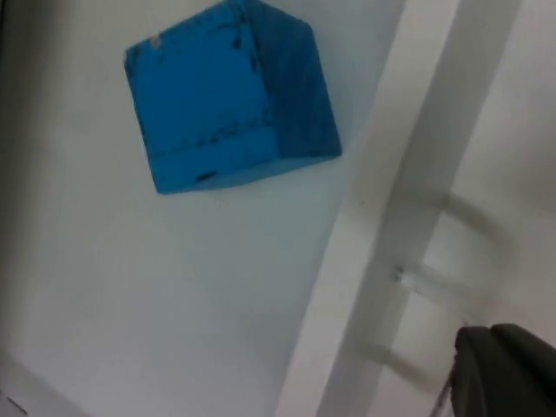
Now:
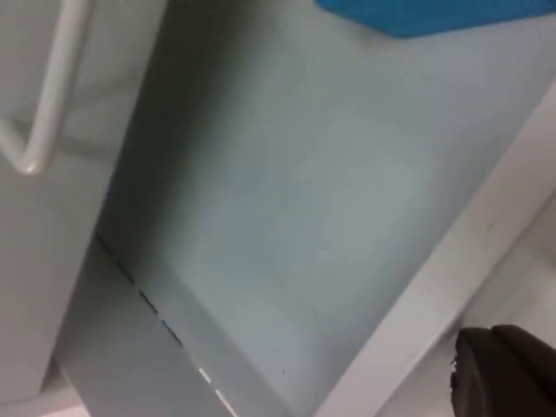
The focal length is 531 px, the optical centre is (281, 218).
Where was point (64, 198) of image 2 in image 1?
out of view
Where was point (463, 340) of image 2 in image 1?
on the gripper
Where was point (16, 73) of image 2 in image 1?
out of view
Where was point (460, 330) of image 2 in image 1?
on the gripper
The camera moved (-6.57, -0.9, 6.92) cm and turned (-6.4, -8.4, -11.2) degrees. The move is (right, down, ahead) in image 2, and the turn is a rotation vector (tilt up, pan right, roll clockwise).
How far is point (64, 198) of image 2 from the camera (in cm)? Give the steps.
Same point in image 1: out of view, so can't triangulate
Depth: about 16.2 cm
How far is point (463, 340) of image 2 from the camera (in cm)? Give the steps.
Same point in image 1: it moves with the camera, so can't triangulate
Depth: about 11.4 cm
